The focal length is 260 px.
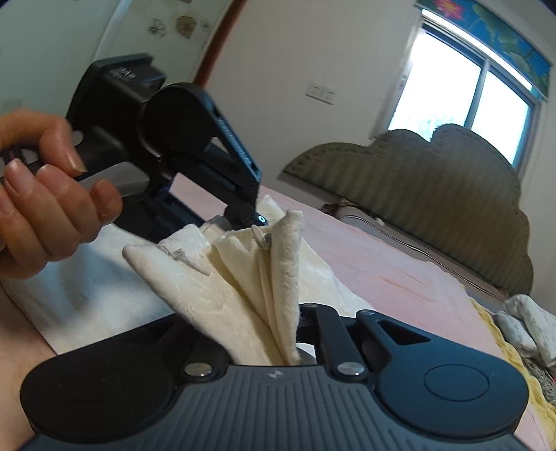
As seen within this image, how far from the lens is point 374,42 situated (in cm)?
122.7

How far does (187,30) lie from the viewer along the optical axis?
112.0cm

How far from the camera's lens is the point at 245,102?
151.3 centimetres

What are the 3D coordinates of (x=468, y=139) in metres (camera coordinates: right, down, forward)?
(1.205, -0.597, 1.220)

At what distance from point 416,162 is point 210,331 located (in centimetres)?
158.9

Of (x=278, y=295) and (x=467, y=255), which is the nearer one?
(x=278, y=295)

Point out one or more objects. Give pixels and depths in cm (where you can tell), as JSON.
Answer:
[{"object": "pants", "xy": [243, 284], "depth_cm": 9.1}, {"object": "folded white quilt", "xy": [529, 323]}, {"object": "window", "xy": [462, 93]}, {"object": "green padded headboard", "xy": [434, 183], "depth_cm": 134.1}]

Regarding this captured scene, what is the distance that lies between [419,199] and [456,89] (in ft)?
2.791

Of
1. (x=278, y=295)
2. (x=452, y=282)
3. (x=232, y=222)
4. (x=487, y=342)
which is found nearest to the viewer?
(x=278, y=295)

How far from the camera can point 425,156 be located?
131.2cm

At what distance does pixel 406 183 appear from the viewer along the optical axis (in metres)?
1.381

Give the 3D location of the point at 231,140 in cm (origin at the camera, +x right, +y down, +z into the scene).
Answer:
(-2.4, -5.1, 13.3)

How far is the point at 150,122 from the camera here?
0.116m

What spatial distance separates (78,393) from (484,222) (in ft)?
6.363

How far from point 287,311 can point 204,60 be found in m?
1.876

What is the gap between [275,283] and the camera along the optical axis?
0.285 ft

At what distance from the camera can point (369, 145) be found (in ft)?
4.674

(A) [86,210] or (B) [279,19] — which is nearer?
(A) [86,210]
